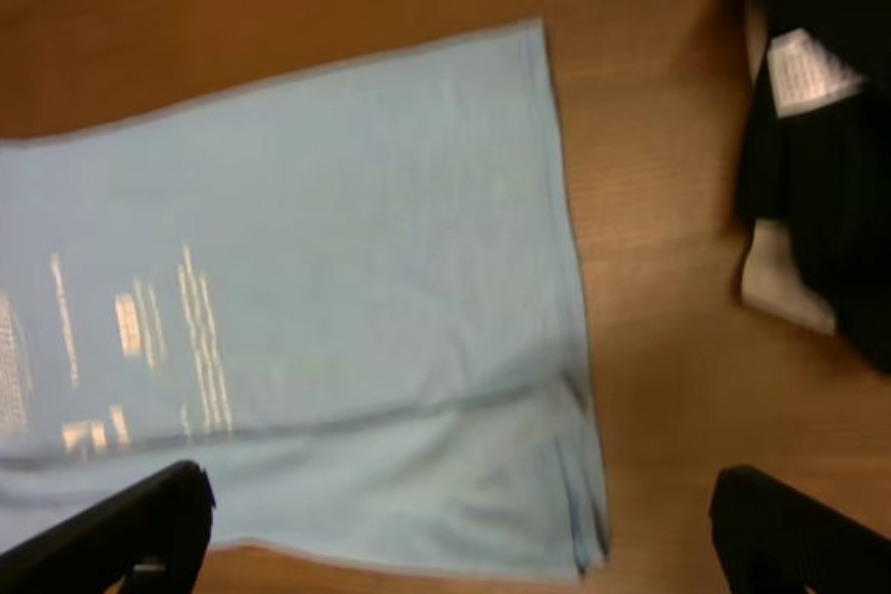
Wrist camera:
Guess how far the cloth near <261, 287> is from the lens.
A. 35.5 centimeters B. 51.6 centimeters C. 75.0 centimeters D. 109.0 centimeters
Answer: A
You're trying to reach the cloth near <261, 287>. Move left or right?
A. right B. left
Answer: B
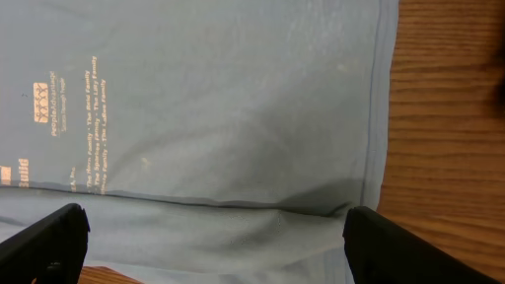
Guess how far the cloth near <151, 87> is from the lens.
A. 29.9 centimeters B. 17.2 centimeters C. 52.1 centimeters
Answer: A
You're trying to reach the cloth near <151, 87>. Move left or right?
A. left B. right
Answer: A
